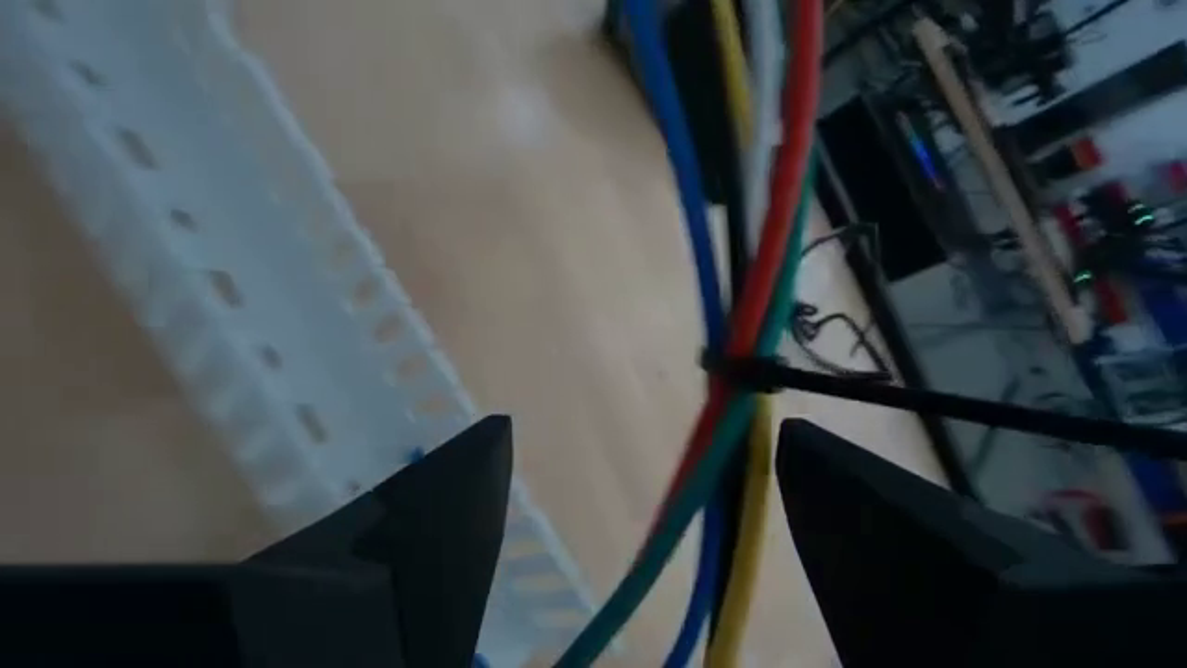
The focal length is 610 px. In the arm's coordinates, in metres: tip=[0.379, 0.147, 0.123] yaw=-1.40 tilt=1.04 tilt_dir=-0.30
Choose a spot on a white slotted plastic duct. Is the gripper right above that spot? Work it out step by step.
White slotted plastic duct: at (188, 169)
Where the gripper would land: (657, 436)
Gap right in the picture ~ -0.090 m
Gap up in the picture ~ 0.100 m
Picture right, in the arm's axes = (cos(yaw), sin(yaw)) = (cos(-1.40), sin(-1.40)) = (0.170, -0.985)
Picture up, in the arm's axes = (-sin(yaw), cos(yaw)) = (0.985, 0.170)
Move = gap right * picture right + gap up * picture up = -0.090 * (0.170, -0.985) + 0.100 * (0.985, 0.170) = (0.083, 0.106) m
New position = tip + move = (0.379, 0.147) + (0.083, 0.106) = (0.462, 0.253) m
Distance to move = sqrt(0.083**2 + 0.106**2) = 0.135 m
Lined up (within 0.02 m)? 0.135 >= 0.02, so no
